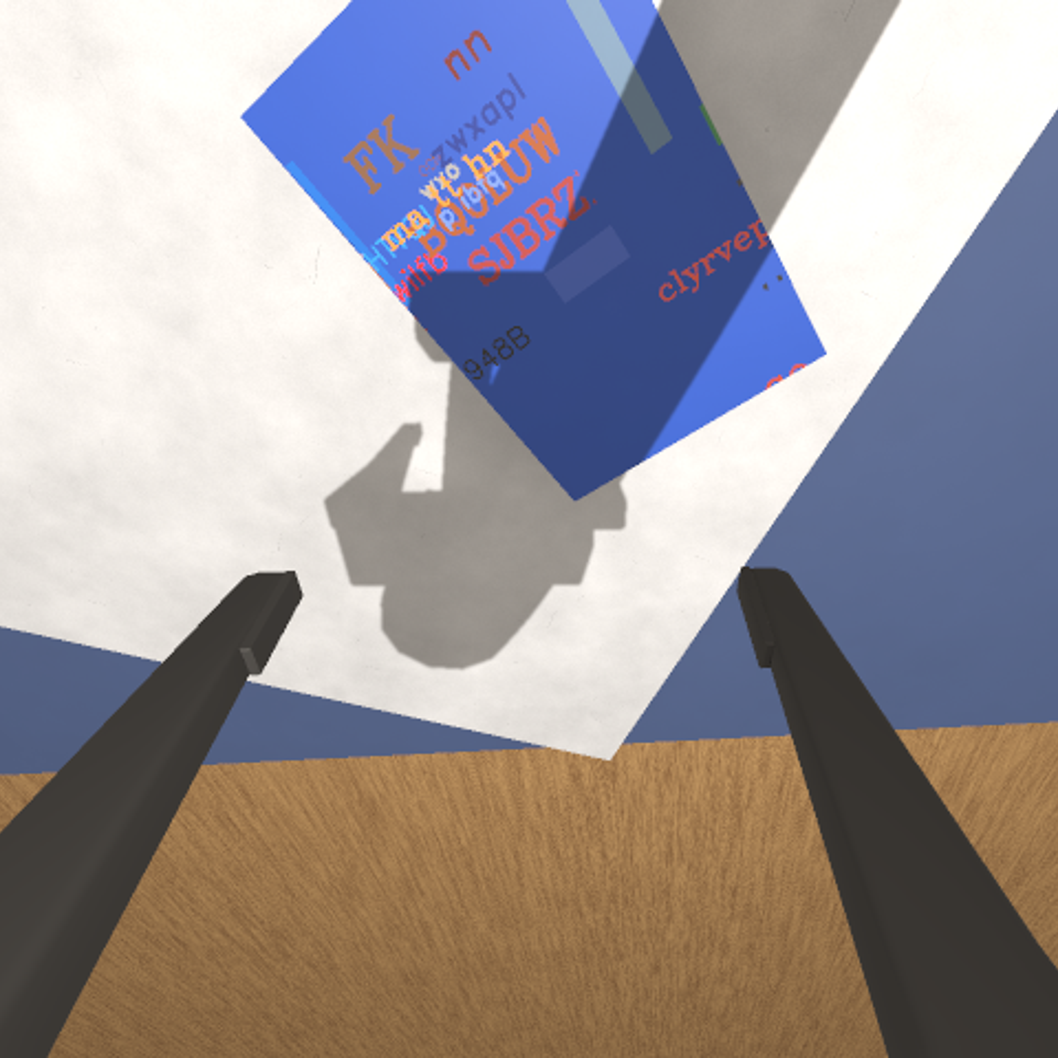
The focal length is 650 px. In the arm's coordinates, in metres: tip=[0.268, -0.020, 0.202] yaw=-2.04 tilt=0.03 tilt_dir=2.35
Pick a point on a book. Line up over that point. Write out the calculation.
Book: pixel (545, 214)
Where the gripper would land: (562, 265)
Offset right in the picture ≈ -0.005 m
Offset up in the picture ≈ 0.017 m
Picture right, in the arm's axes = (cos(yaw), sin(yaw)) = (cos(-2.04), sin(-2.04)) = (-0.452, -0.892)
Picture up, in the arm's axes = (-sin(yaw), cos(yaw)) = (0.892, -0.452)
Move = offset right × picture right + offset up × picture up = -0.005 × (-0.452, -0.892) + 0.017 × (0.892, -0.452) = (0.017, -0.003) m
Target = tip + move = (0.268, -0.020) + (0.017, -0.003) = (0.285, -0.023) m
Length of the move = √(0.017² + (-0.003)²) = 0.017 m
Lined up already (within 0.02 m)? 0.017 < 0.02, so yes
